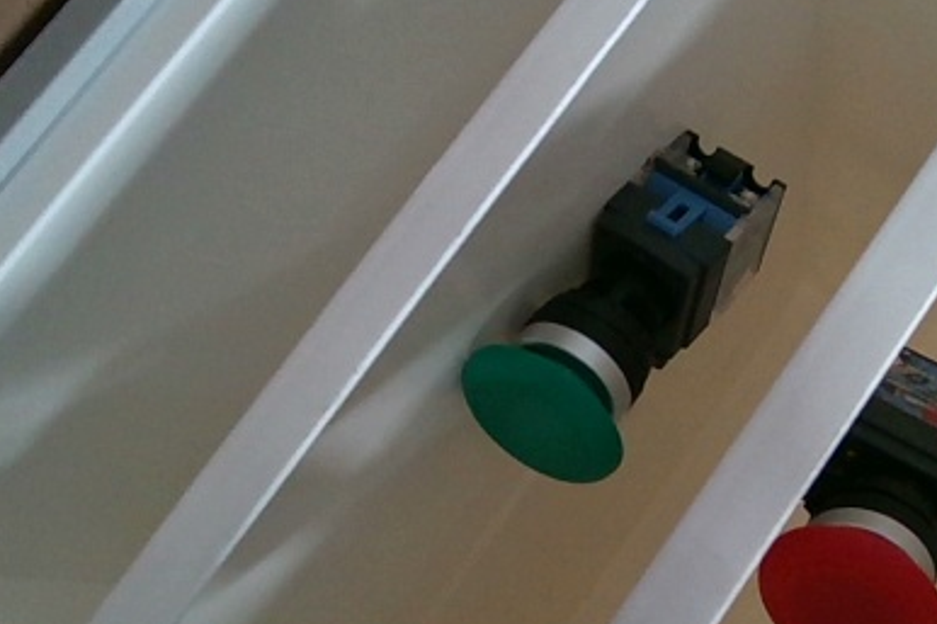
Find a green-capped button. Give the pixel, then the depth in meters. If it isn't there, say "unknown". column 544, row 411, 0.192m
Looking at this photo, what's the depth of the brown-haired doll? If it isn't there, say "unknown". unknown
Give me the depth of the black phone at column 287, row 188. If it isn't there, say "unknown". unknown
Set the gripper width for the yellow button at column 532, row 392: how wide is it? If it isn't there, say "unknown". unknown
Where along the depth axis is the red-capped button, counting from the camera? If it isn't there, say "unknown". 0.194m
